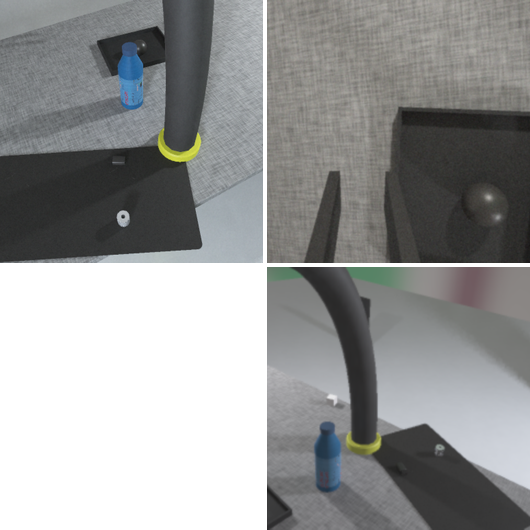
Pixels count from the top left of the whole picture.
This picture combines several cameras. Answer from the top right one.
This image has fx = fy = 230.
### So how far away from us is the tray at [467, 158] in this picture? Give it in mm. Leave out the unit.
267

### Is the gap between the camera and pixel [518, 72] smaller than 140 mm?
nope

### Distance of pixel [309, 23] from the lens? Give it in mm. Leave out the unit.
271

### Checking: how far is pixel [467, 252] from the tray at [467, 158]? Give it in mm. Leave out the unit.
109

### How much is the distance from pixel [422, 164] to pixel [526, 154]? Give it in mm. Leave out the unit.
106

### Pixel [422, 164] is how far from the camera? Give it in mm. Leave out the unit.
272

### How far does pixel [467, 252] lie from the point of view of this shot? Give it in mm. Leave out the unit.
278

